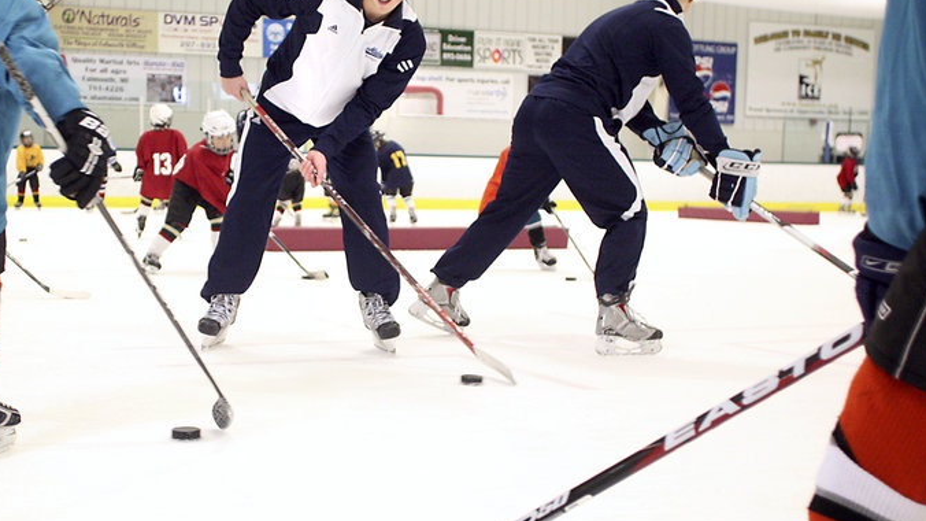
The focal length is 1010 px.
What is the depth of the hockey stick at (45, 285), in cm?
378.5
